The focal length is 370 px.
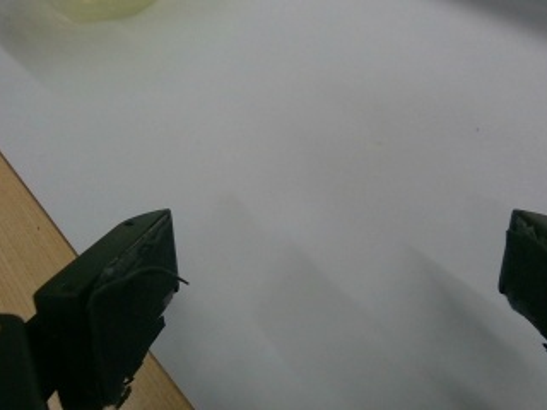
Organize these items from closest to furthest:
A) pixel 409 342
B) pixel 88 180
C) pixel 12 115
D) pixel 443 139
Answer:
pixel 409 342, pixel 443 139, pixel 88 180, pixel 12 115

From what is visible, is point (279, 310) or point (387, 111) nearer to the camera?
point (279, 310)

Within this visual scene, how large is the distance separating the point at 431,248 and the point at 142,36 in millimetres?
180

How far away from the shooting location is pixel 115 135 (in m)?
0.174

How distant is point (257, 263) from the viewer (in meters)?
0.133

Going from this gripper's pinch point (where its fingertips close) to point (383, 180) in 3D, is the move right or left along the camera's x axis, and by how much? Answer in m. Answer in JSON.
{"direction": "right", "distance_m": 0.024}

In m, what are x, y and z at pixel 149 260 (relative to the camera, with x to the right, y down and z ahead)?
(-0.026, 0.012, 0.081)

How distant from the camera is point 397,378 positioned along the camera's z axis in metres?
0.108

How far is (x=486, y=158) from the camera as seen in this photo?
0.136 meters

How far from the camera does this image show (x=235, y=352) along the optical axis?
0.121 m

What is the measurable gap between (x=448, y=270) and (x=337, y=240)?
3.9 cm

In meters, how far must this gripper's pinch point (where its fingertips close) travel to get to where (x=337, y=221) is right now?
0.024

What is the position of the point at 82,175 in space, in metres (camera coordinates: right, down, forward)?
(-0.081, -0.013, 0.166)

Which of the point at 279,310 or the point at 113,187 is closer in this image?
the point at 279,310

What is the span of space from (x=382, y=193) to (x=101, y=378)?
10.6 cm

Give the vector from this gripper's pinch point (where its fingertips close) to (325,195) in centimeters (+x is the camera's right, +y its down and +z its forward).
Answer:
(0.1, -1.0, 2.9)

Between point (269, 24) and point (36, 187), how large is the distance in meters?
0.133

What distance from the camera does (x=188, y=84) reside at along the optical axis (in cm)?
18.1

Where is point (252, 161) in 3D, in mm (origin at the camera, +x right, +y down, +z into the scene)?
(-8, -18, 154)

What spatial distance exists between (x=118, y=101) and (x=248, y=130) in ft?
0.226

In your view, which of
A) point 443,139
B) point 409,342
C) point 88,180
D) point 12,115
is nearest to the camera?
point 409,342

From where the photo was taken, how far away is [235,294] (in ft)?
0.424

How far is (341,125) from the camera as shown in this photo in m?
0.154

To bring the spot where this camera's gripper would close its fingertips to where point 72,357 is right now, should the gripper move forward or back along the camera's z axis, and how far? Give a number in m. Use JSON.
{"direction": "back", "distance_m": 0.049}

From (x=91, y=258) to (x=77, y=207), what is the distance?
0.101 m

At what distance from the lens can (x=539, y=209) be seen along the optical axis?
123mm

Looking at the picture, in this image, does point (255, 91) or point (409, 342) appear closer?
point (409, 342)
